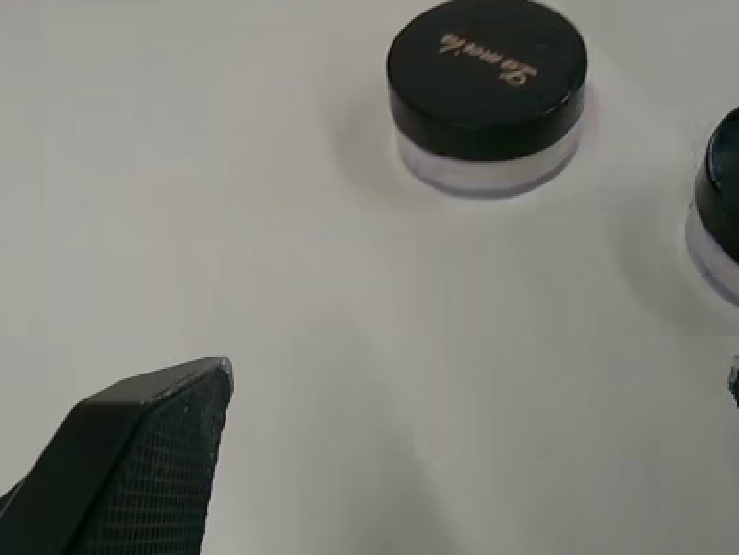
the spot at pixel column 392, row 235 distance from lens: 200 millimetres
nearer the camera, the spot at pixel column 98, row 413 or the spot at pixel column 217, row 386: the spot at pixel column 98, row 413
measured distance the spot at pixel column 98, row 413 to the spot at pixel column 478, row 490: 99 millimetres
